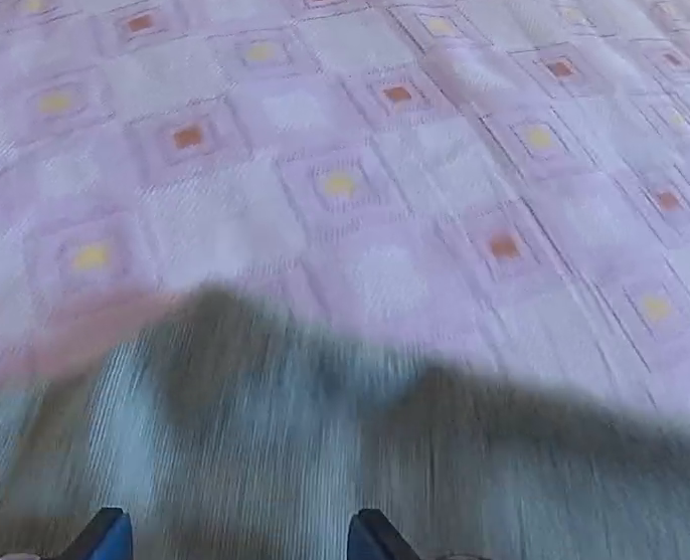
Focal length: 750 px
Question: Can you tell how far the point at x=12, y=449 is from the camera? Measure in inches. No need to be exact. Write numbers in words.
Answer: Six inches.

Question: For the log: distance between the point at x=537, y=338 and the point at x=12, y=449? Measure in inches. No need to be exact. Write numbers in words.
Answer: Six inches.

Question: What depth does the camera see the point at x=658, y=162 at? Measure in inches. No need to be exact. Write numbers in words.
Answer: Eleven inches.

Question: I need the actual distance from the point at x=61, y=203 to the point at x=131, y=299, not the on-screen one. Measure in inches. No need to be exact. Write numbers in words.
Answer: Two inches.

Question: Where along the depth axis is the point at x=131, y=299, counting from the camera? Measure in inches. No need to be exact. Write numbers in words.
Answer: Eight inches.

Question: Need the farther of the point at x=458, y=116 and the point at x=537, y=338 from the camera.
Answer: The point at x=458, y=116.

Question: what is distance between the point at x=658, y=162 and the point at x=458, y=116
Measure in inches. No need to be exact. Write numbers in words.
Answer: Three inches.

